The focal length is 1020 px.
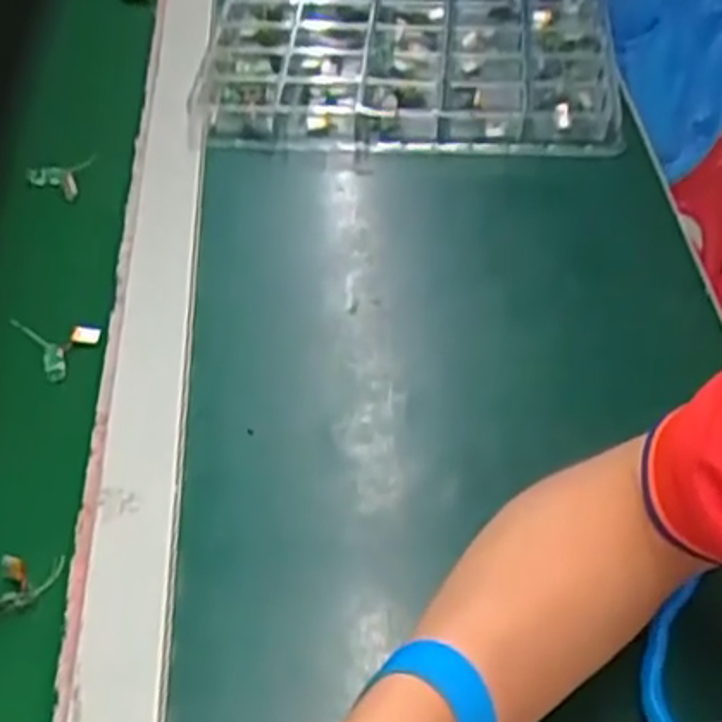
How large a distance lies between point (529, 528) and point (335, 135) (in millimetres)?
404

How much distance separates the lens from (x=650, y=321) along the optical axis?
1.925ft

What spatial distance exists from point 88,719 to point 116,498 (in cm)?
11.5

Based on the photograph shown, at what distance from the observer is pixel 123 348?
0.564 m

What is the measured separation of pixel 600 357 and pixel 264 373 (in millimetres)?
190

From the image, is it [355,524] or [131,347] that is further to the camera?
[131,347]

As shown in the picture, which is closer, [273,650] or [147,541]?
[273,650]

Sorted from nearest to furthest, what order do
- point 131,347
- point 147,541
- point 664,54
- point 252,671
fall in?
point 252,671 → point 147,541 → point 131,347 → point 664,54

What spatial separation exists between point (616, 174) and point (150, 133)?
315mm

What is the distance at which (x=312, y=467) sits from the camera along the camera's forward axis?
51.7cm

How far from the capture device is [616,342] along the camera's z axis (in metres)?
0.580

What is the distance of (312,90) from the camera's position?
28.42 inches

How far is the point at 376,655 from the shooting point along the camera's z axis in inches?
17.18

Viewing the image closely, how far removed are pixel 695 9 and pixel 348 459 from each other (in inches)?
27.21

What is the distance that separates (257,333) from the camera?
59.1cm

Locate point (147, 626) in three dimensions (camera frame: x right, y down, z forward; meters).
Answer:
(-0.095, 0.118, 0.453)

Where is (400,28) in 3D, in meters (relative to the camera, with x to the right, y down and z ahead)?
(0.030, -0.250, 0.784)

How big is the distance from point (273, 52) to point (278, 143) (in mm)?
90

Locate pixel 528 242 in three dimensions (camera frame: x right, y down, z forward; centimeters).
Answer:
(10.2, -7.2, 62.5)

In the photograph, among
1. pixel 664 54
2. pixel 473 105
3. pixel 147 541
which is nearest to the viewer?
pixel 147 541

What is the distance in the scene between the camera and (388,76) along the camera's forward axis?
0.737 metres

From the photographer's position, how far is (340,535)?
1.617ft

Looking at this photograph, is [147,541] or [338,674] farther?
[147,541]
